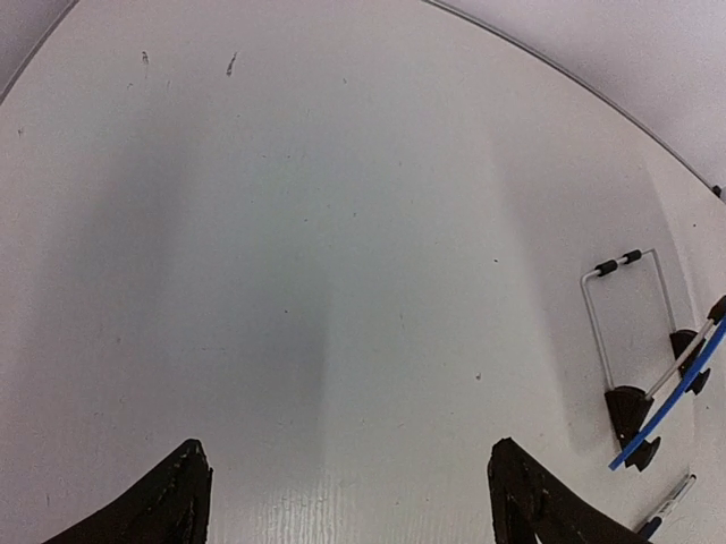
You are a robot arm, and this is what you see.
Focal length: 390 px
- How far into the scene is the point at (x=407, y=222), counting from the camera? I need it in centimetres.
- I'd say 24.0 centimetres.
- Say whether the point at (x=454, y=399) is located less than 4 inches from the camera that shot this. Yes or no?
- no
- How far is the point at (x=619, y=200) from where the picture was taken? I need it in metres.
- It's roughly 0.350 metres from the lens.
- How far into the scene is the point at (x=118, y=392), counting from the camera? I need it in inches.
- Roughly 6.0 inches from the viewpoint.
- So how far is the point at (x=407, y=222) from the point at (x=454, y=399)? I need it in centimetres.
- Looks like 11.2 centimetres.
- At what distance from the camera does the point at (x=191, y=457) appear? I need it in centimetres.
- 8.1 centimetres or so.
